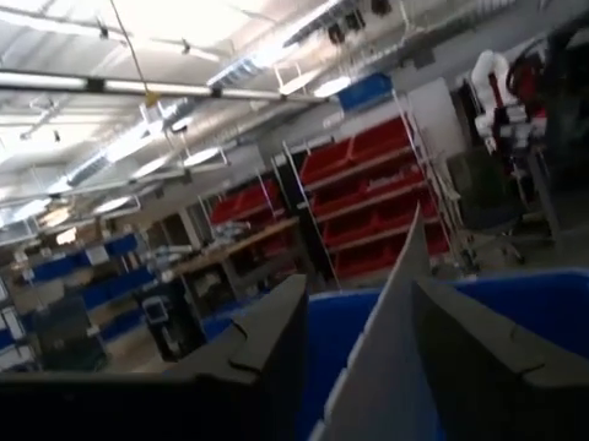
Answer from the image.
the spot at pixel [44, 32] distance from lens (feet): 11
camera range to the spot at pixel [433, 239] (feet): 11
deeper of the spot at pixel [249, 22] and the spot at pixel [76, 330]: spot at pixel [249, 22]
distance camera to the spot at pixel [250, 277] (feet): 12
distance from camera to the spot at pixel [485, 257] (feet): 11
